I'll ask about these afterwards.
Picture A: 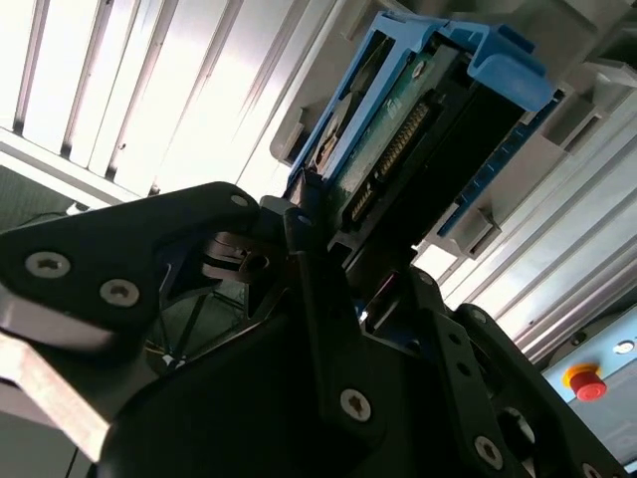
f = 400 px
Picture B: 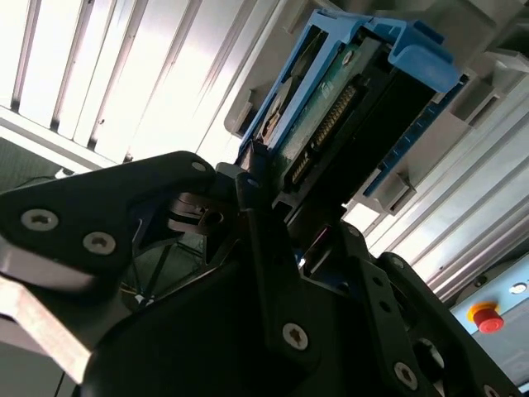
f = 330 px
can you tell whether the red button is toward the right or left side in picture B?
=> right
